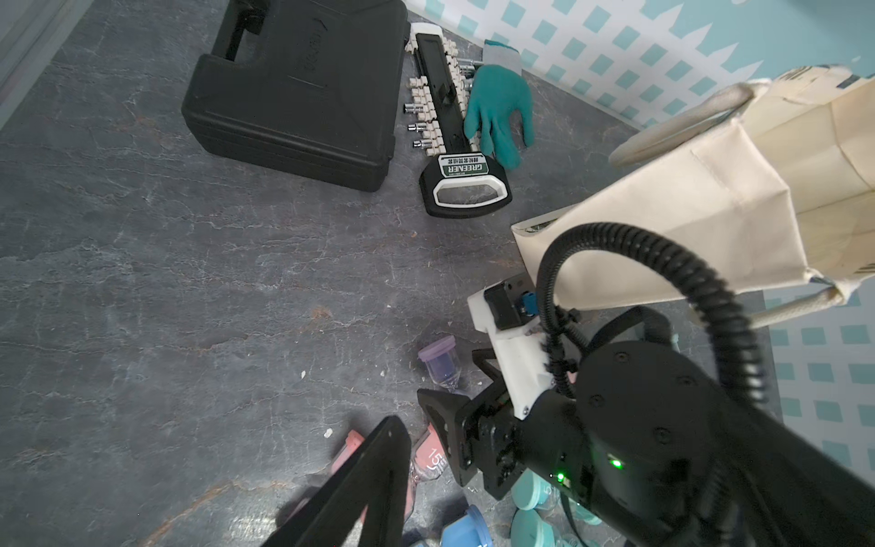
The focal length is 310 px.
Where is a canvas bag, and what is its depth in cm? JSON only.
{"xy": [758, 183], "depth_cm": 20.3}
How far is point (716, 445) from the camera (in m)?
0.086
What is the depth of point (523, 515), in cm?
31.6
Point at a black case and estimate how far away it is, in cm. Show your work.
Location: (296, 110)
Edges: (194, 70), (397, 97)
Size in the image = √((397 - 194)² + (97 - 70)²) = 205 px
Physical size ≈ 19.0 cm
Distance from the camera = focal length · physical size / size in the image = 310 · 19.0 / 205 = 28.7 cm
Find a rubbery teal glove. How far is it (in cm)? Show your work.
Location: (499, 92)
Edges: (493, 151), (513, 71)
Size in the image = √((513 - 493)² + (151 - 71)²) = 82 px
Physical size ≈ 11.4 cm
Distance from the camera = focal length · physical size / size in the image = 310 · 11.4 / 82 = 43.1 cm
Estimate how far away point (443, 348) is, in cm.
34.5
